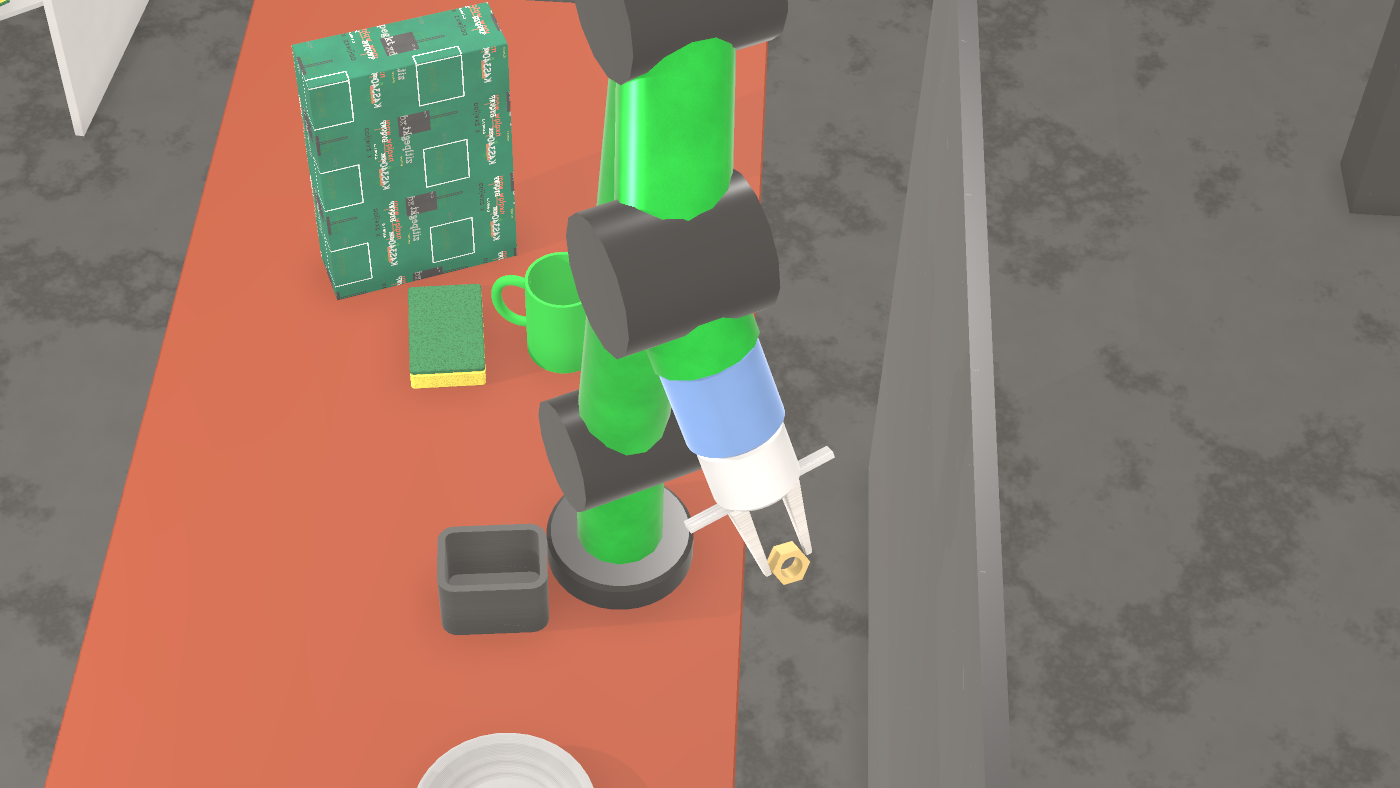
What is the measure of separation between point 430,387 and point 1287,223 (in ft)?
5.90

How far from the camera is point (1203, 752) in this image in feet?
9.63

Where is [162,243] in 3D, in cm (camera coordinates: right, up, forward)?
(-80.9, 22.7, 345.4)

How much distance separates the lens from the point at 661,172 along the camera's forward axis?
1.47 metres

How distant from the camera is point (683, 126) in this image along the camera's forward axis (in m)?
1.47

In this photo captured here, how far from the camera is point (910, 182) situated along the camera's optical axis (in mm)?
2751

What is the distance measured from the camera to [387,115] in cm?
212.2

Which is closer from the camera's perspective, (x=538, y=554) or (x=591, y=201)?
(x=538, y=554)

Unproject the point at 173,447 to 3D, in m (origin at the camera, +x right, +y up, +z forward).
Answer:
(-0.495, -0.050, 2.155)

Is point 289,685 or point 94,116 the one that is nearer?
point 289,685

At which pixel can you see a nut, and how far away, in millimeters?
(793, 570), 1663 millimeters

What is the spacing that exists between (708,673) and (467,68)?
598 mm

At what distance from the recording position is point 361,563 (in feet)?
6.81

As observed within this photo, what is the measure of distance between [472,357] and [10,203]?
156.2cm

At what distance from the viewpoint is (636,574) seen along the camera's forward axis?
203.4 centimetres

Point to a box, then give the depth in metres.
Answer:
(409, 148), 2.163 metres

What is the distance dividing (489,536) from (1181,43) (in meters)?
2.16

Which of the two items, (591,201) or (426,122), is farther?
(591,201)

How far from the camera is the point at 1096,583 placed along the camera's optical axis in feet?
10.17
